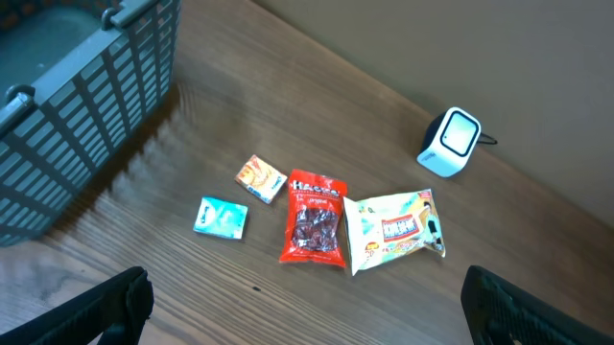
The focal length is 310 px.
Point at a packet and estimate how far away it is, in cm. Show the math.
Location: (393, 226)
Edge pixels: (390, 196), (397, 256)
Span in the image = √((397 − 390)² + (256 − 196)²) = 60 px
True span ≈ 11.4 cm
Distance = focal length × true span ÷ span in the image = 310 × 11.4 ÷ 60 = 58.9 cm
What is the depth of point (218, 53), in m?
0.61
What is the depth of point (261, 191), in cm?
52.0
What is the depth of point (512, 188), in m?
0.74
